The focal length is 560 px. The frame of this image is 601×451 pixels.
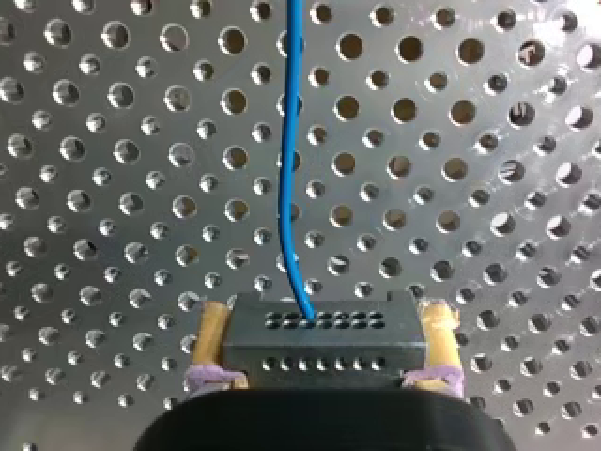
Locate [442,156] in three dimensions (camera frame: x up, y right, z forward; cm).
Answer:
(2.4, 5.0, 19.8)

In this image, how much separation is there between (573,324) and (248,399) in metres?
0.179

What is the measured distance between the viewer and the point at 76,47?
0.645ft

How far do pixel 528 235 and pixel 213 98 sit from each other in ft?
0.405

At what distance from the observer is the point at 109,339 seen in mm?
235

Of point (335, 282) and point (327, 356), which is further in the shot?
point (335, 282)

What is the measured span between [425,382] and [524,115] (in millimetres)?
125

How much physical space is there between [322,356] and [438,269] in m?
0.123

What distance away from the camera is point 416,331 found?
0.103 meters

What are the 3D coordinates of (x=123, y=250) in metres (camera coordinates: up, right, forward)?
(-0.010, -0.068, 0.221)

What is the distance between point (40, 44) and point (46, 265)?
0.273 ft

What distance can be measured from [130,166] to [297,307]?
12.2cm

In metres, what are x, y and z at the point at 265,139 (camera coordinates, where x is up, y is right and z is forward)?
(0.030, -0.012, 0.203)

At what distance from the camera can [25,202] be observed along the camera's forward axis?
0.219 metres

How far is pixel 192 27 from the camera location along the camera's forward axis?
7.52 inches

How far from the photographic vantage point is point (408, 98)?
0.631 ft

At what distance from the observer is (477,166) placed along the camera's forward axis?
0.198 metres

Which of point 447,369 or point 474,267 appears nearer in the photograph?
point 447,369

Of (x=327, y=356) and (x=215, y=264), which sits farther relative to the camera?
(x=215, y=264)

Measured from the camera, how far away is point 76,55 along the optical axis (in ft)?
0.648

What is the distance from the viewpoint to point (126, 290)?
0.227m
